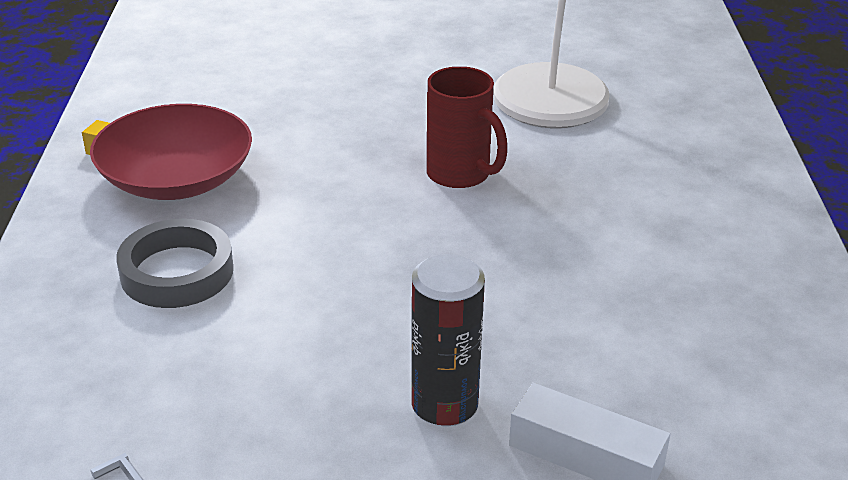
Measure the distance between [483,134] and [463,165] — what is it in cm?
3.7

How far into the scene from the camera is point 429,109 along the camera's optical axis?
1.135m

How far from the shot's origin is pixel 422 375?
870 millimetres

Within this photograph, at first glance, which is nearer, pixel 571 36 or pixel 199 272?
pixel 199 272

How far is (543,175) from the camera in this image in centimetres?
118.6

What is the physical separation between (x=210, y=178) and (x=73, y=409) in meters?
0.282

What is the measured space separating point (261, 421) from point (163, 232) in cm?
25.0

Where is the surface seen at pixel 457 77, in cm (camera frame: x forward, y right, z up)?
(116.1, 3.4, 16.3)

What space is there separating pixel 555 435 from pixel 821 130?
1.866 m

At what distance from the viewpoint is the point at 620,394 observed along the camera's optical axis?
3.046 ft

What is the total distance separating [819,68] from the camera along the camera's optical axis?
8.985 ft

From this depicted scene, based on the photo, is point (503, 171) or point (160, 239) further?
point (503, 171)

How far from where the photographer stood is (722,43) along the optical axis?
143.0 cm

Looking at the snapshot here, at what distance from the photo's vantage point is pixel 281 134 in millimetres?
1246

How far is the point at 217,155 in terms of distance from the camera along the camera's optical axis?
119.7 cm

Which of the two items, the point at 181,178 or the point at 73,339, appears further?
the point at 181,178

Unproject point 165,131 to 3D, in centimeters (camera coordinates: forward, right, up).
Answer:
(121.4, -27.2, 11.4)
